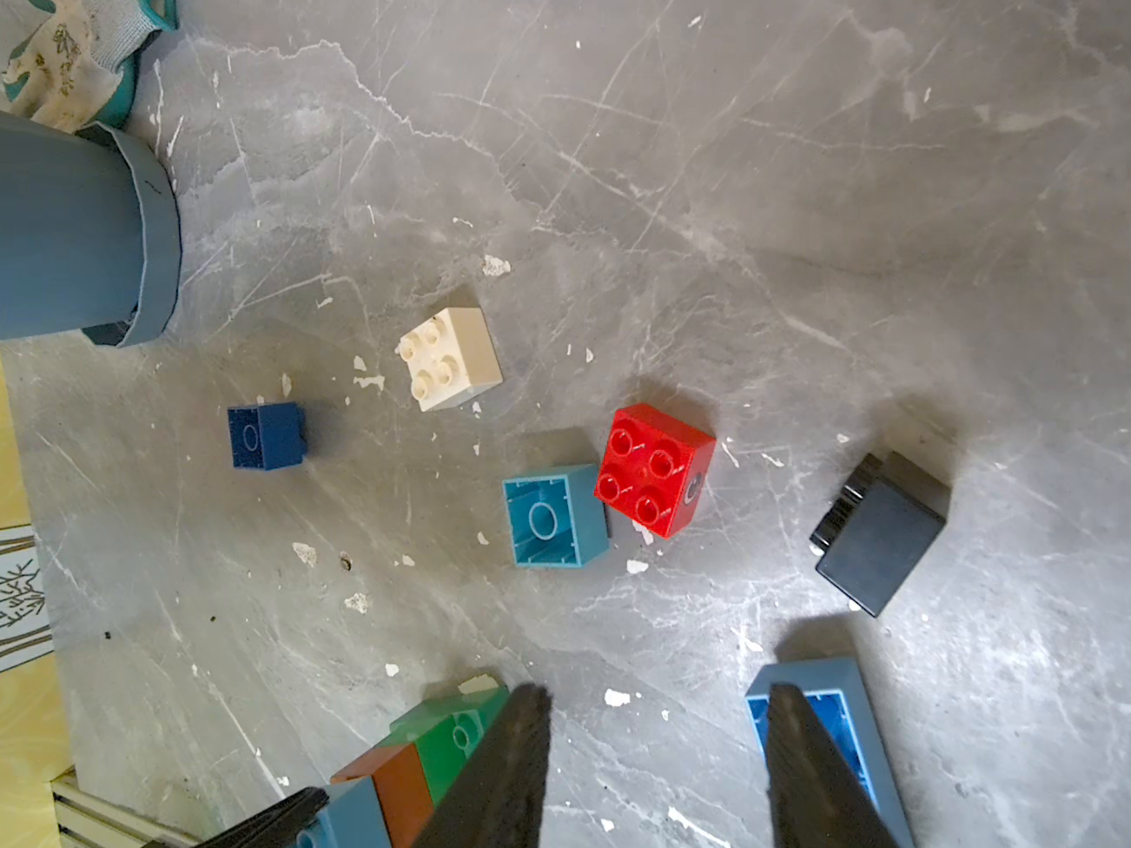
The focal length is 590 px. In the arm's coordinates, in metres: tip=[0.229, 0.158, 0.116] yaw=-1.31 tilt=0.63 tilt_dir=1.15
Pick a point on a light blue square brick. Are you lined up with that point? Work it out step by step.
Light blue square brick: pixel (558, 519)
Where the gripper would land if lowered straight down: (817, 524)
Offset right in the image ~ -0.088 m
Offset up in the image ~ -0.007 m
Image right, in the arm's axes = (cos(yaw), sin(yaw)) = (cos(-1.31), sin(-1.31)) = (0.258, -0.966)
Image up, in the arm's axes = (-sin(yaw), cos(yaw)) = (0.966, 0.258)
Move = offset right * image right + offset up * image up = -0.088 * (0.258, -0.966) + (-0.007) * (0.966, 0.258) = (-0.029, 0.083) m
New position = tip + move = (0.229, 0.158) + (-0.029, 0.083) = (0.200, 0.241) m
Distance to move = sqrt((-0.029)**2 + 0.083**2) = 0.088 m
Lined up (within 0.02 m)? 0.088 >= 0.02, so no
